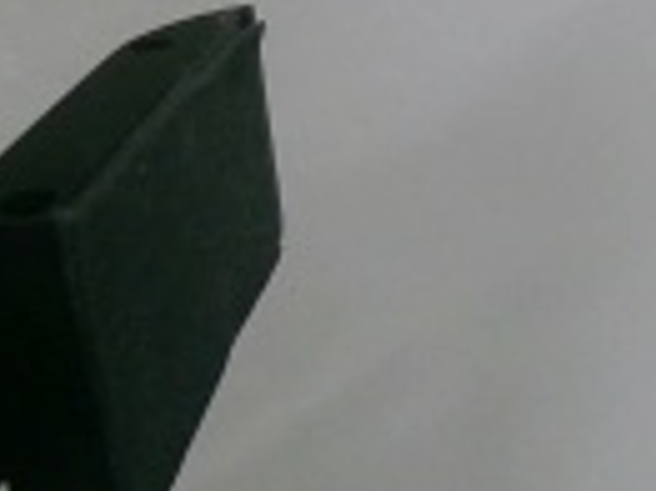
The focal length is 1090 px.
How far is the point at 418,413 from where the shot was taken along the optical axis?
0.537 feet

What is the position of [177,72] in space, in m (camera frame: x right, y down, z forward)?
(-0.012, -0.015, 0.095)

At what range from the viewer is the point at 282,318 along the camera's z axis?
16.8cm

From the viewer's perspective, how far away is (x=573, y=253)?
174 mm

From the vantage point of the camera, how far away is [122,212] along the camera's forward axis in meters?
0.082

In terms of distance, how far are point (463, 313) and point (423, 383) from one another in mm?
13

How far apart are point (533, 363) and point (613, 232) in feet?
0.087

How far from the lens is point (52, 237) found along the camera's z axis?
0.076m

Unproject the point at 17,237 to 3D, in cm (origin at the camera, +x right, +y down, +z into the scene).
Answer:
(-1.9, -0.1, 7.7)

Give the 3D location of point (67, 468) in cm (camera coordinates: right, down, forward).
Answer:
(-1.7, 1.5, 8.4)

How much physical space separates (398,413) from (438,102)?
0.171 feet

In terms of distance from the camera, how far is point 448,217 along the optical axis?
0.175 m

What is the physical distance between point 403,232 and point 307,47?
0.036 m

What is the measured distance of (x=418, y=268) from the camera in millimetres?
172

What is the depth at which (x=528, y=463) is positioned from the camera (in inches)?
6.39

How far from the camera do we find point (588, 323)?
0.170m
